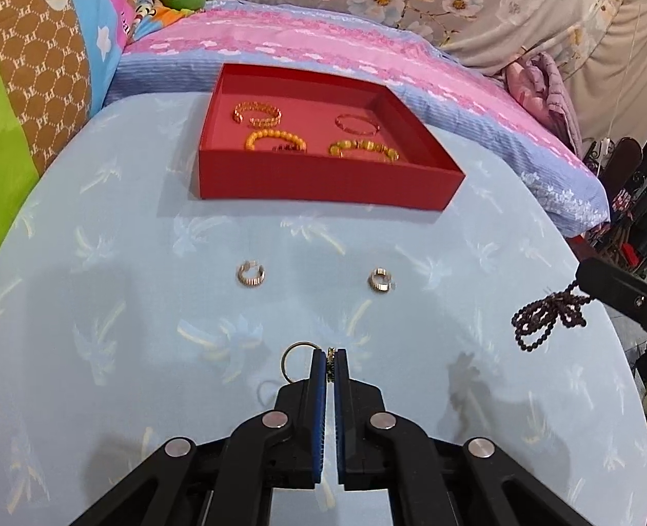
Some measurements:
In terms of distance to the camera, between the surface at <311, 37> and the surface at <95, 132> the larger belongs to the surface at <311, 37>.
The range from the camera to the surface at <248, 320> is 187 mm.
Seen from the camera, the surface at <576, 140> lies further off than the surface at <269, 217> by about 624 mm.
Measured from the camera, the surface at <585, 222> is 623 mm away.
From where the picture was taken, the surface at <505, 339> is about 224 mm away.
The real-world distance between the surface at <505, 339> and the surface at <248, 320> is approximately 202 mm.
